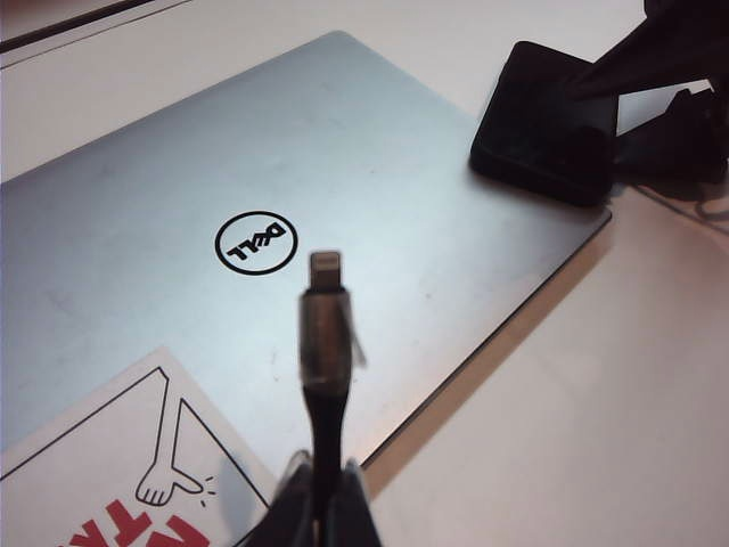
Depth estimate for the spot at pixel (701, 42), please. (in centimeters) I'd say 25.5 cm.
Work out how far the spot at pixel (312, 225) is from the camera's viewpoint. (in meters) The depth is 0.267 m.
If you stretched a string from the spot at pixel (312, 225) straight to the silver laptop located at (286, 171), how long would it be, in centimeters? 4.1 cm
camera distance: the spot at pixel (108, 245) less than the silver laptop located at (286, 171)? yes
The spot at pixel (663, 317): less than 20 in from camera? yes
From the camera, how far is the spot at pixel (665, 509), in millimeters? It's 220 mm away.
